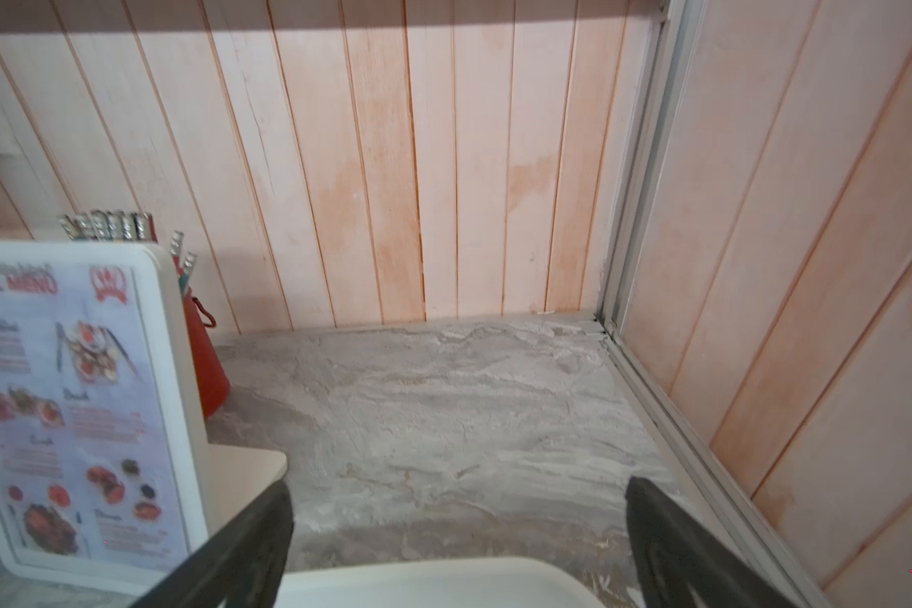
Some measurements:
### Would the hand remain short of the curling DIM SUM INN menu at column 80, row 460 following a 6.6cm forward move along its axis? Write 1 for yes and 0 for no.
1

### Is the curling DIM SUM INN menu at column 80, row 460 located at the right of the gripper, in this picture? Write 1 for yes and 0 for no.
0

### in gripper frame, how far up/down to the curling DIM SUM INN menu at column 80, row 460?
9.6cm down

